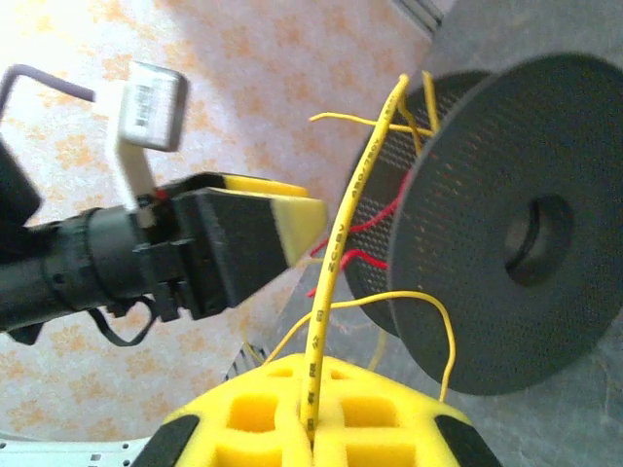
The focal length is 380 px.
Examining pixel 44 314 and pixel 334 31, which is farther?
pixel 334 31

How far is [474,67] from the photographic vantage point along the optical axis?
0.53 m

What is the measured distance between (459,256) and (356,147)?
0.58 meters

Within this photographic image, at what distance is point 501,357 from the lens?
225 mm

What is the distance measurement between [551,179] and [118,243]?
0.23m

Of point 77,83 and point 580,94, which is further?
point 77,83

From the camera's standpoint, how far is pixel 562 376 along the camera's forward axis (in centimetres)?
26.7

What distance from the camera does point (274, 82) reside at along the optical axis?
666mm

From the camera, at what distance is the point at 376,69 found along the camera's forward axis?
73.0 centimetres

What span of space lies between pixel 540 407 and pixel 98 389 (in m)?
0.68

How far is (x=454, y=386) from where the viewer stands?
0.711ft

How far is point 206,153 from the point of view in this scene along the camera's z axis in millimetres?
648

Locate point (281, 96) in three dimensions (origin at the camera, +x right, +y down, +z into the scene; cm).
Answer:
(-6.0, -23.8, 67.6)

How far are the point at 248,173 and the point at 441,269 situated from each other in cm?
53.4

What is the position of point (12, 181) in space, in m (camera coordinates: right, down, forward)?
(-0.154, -0.025, 0.191)

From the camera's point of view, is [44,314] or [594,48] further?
[594,48]

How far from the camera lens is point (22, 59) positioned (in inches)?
20.97
